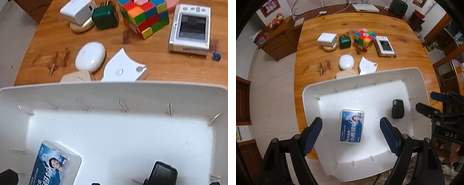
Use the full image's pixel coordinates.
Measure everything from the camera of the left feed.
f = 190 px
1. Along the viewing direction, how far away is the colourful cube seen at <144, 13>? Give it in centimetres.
24.2 cm.
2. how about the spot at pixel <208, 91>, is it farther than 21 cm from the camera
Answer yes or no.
No.
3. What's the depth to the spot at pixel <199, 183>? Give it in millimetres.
184 mm.
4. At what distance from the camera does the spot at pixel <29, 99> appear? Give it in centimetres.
26.0 cm.
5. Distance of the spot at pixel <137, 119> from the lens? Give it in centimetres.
23.9 cm.
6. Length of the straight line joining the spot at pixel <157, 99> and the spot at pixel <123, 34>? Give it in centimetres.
15.4 cm.
